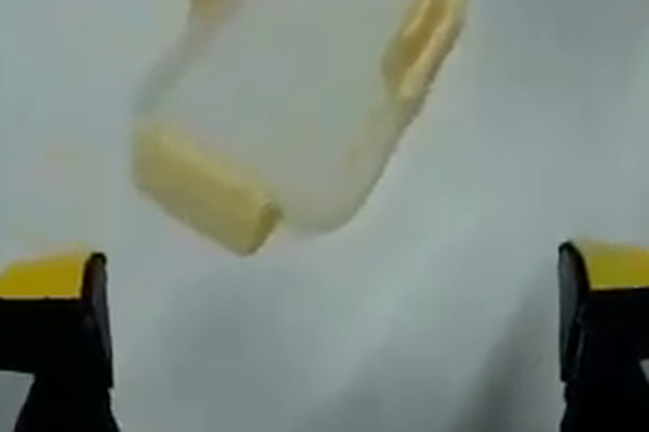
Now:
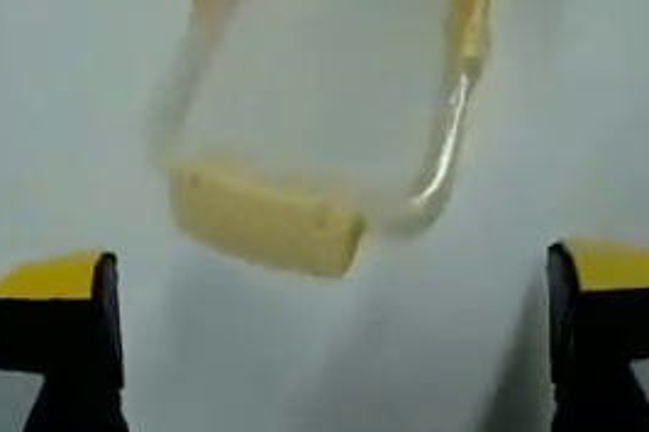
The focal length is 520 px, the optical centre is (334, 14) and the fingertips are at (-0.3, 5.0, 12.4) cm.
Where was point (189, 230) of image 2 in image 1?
[142, 190]
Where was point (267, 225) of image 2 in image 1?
[201, 196]
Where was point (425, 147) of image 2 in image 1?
[345, 164]
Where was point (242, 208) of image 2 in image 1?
[185, 179]
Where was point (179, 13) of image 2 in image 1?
[179, 13]
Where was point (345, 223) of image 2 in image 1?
[259, 208]
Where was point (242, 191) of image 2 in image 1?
[191, 164]
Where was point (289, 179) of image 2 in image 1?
[228, 162]
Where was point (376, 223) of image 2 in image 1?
[293, 215]
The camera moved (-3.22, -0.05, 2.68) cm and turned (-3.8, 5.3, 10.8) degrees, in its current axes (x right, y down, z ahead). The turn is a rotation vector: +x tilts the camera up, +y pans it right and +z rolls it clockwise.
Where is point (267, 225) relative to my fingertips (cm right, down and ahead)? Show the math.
Same point in image 1: (201, 196)
Lens distortion: significant, but it mostly cancels in the depth
With the camera's turn undone = (201, 196) rotated by (3.8, -5.3, -10.8) degrees = (186, 188)
Parallax in x = 186 − 267 = -81 px
Pixels from centre = 186 − 334 = -148 px
Depth = (focal length × move right − pixels from centre × move ahead) / parallax = (520 × (-3.22) − (-148) × 2.68) / (-81) = (-1674.4 − (-396.64)) / (-81) = -1277.76 / (-81) = 15.8 cm
Right of the camera ≈ -2.2 cm
Down from the camera ≈ 6.8 cm
Offset = (right, down, depth) − fingertips = (-2.2, 6.8, 15.8) − (-0.3, 5.0, 12.4) = (-1.9, 1.8, 3.4) cm
Would closing now pinch that exact spot? no
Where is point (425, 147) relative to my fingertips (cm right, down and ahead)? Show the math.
Same point in image 1: (345, 164)
Lens distortion: small
With the camera's turn undone = (345, 164) rotated by (3.8, -5.3, -10.8) degrees = (322, 127)
Parallax in x = 322 − 425 = -103 px
Pixels from centre = 322 − 334 = -12 px
Depth = (focal length × move right − pixels from centre × move ahead) / parallax = (520 × (-3.22) − (-12) × 2.68) / (-103) = (-1674.4 − (-32.16)) / (-103) = -1642.24 / (-103) = 15.9 cm
Right of the camera ≈ 2.9 cm
Down from the camera ≈ 4.2 cm
Offset = (right, down, depth) − fingertips = (2.9, 4.2, 15.9) − (-0.3, 5.0, 12.4) = (3.2, -0.8, 3.5) cm
Would closing now pinch that exact spot? no
